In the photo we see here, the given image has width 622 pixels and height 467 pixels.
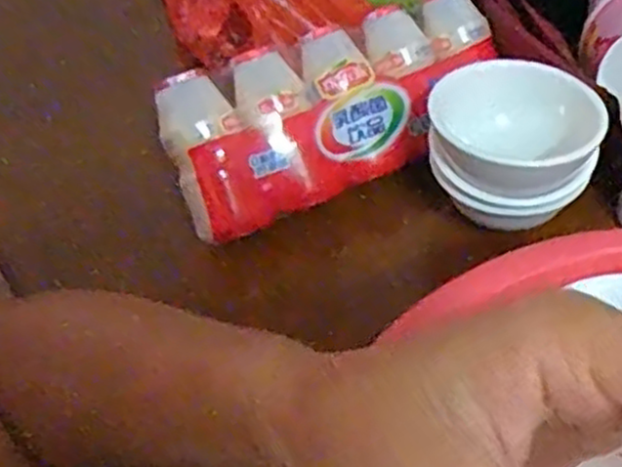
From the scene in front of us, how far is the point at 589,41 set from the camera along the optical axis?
47.8 centimetres

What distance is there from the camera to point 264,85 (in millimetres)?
446

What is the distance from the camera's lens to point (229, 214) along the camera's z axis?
44.9 cm

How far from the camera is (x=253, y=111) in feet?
1.446

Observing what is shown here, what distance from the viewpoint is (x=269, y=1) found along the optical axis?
50.6 cm

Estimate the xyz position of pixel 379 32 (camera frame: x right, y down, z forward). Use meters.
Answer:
(0.044, -0.124, 0.476)

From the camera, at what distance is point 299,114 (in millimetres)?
452

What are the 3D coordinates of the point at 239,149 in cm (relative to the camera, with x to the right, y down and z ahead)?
(-3.7, -4.6, 43.7)

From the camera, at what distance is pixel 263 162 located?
0.444 m

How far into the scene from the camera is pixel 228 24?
1.796 feet

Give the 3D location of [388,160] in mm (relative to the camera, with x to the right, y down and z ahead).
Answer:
(48, -44, 466)

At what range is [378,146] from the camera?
463 millimetres
